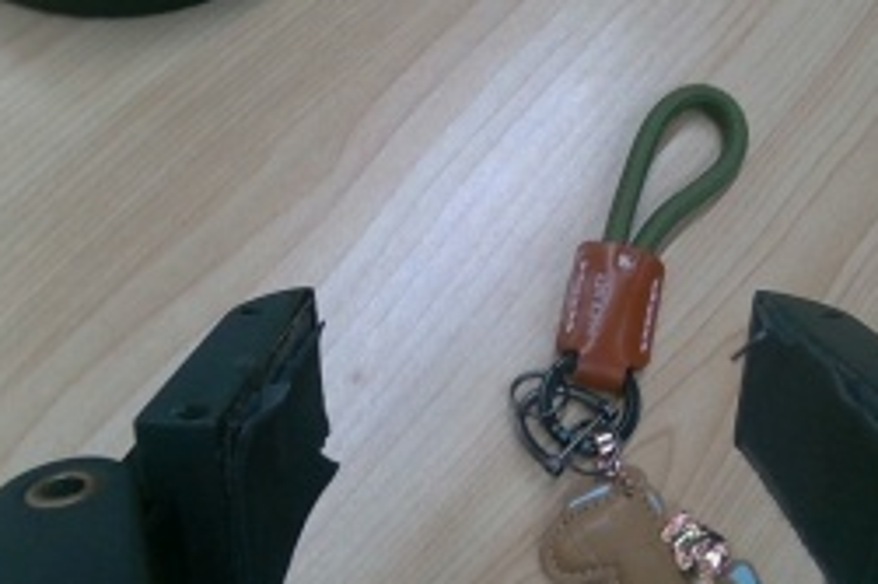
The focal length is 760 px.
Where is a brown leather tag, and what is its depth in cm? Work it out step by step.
Position in the image: (613, 295)
Endpoints: (596, 389), (621, 245)
Size in pixels = sqrt((621 - 596)^2 + (389 - 245)^2) = 146 px
True size: about 4.1 cm
Distance = focal length * true size / size in pixels = 760 * 4.1 / 146 = 21.3 cm
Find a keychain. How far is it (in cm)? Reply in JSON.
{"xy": [631, 547], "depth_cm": 19.3}
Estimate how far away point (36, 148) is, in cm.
21.8
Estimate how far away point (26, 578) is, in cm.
6.2
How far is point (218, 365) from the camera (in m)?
0.085
